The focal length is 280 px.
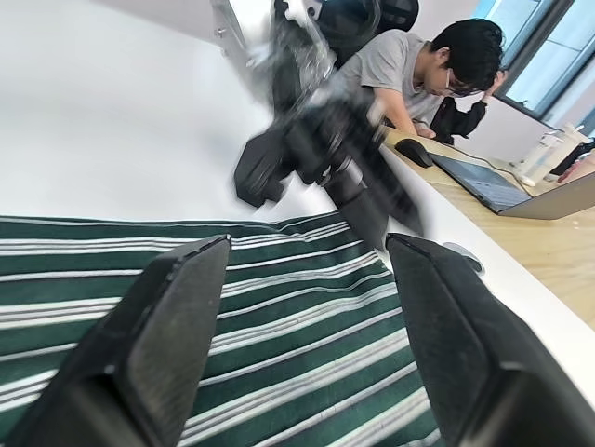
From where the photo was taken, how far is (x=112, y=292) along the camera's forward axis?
168mm

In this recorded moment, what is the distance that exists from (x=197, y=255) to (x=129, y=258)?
14.0 cm

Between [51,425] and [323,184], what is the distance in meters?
0.166

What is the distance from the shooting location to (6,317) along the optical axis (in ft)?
0.471

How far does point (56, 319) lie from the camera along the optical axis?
0.151 metres

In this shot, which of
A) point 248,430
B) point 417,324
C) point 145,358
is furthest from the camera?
point 248,430

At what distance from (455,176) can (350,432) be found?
68.5cm

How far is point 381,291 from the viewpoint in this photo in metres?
0.263

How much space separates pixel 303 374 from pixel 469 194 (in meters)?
0.630

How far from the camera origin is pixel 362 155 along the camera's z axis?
0.181 metres

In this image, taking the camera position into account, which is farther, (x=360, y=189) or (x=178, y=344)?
(x=360, y=189)

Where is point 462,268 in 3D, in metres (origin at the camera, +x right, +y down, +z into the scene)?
(0.039, 0.008, 0.068)

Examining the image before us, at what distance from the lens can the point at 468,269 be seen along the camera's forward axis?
0.068 metres

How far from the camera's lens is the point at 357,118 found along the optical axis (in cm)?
18.2

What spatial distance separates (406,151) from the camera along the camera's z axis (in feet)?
2.284

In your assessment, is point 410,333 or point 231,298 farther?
point 231,298

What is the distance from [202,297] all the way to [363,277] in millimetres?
212

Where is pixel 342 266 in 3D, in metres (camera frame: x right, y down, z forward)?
(0.041, 0.029, 0.269)

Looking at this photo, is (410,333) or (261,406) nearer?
(410,333)

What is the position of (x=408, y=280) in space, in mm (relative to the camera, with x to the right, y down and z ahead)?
(32, 13, 84)

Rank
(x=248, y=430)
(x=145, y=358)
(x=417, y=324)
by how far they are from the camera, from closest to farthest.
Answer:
(x=145, y=358), (x=417, y=324), (x=248, y=430)

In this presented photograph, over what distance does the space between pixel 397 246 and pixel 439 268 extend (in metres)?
0.026

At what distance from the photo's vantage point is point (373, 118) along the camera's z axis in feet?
0.619
